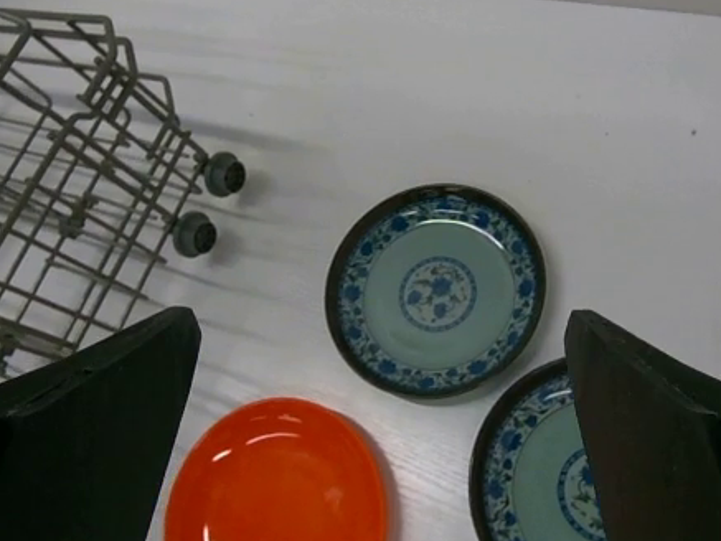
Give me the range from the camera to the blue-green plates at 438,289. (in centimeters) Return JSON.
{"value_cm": 44.2}

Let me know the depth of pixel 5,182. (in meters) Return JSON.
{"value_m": 0.602}

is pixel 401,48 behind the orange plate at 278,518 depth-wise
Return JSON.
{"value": true}

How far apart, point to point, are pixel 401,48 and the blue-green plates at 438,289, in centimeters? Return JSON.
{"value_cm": 21.9}

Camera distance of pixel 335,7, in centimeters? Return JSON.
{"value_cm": 57.5}

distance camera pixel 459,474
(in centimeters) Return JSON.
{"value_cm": 39.7}

